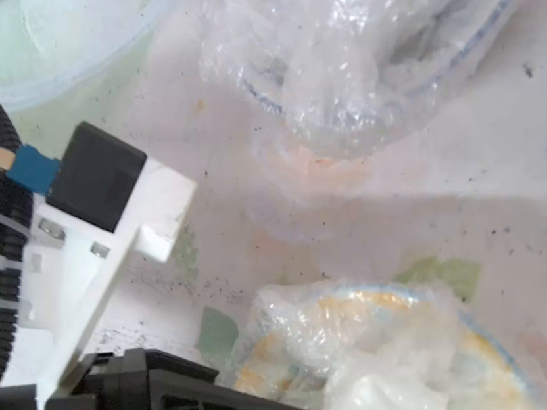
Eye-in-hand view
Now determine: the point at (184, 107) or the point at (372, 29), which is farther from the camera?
Between the point at (184, 107) and the point at (372, 29), the one lying at greater depth is the point at (184, 107).

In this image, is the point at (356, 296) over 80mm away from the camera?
Yes

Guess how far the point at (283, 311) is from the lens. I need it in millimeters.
The estimated depth of the point at (283, 311) from the camera is 180mm.

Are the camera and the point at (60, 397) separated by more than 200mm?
No

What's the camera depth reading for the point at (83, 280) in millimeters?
The distance between the camera and the point at (83, 280) comes out to 161mm.

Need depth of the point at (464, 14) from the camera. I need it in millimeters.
From the viewpoint of this photo, the point at (464, 14) is 151mm away.

